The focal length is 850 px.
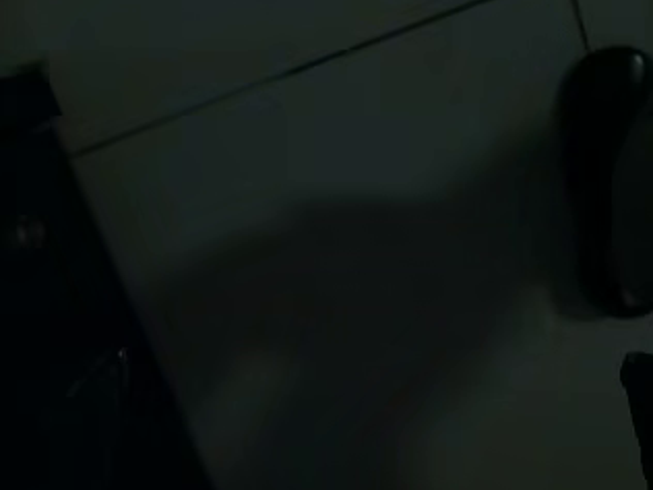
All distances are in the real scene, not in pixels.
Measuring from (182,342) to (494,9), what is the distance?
12.91 inches

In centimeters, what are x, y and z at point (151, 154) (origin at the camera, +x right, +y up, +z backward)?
(-12.5, 6.5, -60.5)

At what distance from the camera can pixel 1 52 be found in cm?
58.2

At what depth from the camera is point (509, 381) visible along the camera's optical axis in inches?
24.44

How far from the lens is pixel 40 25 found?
57.8cm

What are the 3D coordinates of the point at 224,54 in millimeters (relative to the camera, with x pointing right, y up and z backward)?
(-70, 129, -578)

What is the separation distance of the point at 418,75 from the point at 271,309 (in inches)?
7.82

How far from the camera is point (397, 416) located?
0.640m

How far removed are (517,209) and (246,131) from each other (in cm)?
19.6

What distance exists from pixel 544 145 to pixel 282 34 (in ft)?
0.627

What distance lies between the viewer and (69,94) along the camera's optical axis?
0.591 metres

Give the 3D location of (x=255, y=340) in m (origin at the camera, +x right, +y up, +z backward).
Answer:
(-0.054, -0.072, -0.635)

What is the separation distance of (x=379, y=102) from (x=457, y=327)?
0.564ft

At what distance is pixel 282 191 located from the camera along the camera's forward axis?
603 millimetres

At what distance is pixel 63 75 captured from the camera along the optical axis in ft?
1.928

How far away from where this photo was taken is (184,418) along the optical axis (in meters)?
0.662

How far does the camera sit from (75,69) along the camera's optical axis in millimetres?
587

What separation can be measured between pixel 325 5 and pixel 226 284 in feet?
0.690
